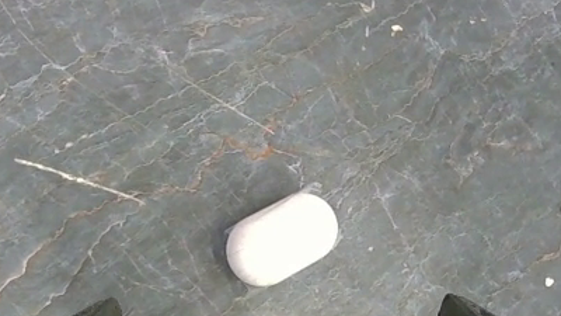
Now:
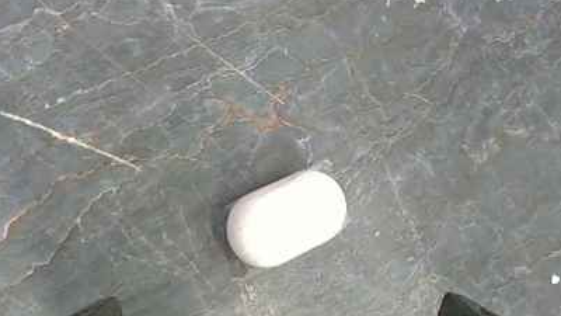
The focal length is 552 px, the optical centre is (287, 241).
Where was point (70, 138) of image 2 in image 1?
[79, 178]
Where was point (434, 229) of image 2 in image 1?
[425, 241]
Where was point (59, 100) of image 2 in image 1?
[67, 145]
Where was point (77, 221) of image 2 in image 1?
[89, 253]
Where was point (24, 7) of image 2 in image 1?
[32, 65]
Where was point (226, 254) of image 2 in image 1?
[228, 276]
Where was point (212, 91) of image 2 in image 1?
[206, 127]
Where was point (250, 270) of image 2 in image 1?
[250, 289]
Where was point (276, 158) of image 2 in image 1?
[270, 183]
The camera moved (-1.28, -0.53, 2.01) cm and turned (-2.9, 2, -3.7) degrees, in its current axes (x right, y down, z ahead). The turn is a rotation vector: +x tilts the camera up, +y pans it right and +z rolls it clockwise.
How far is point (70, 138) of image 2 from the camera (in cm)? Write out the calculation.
In image 1: (79, 178)
Lens distortion: small
Without the rotation = (79, 178) rotated by (2.9, -2, 3.7) degrees = (61, 134)
Parallax in x = 61 - 70 = -9 px, too small to triangulate
Depth ≈ 27.0 cm
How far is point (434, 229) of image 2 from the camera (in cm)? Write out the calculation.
In image 1: (425, 241)
Lens distortion: small
Without the rotation = (425, 241) rotated by (2.9, -2, 3.7) degrees = (405, 221)
Parallax in x = 405 - 434 = -29 px
Pixels from centre = 405 - 287 = 118 px
Depth = (focal length * move right - pixels from centre * move ahead) / parallax = (552 * (-1.28) - 118 * 2.01) / (-29) = (-706.56 - 237.18) / (-29) = -943.74 / (-29) = 32.5 cm
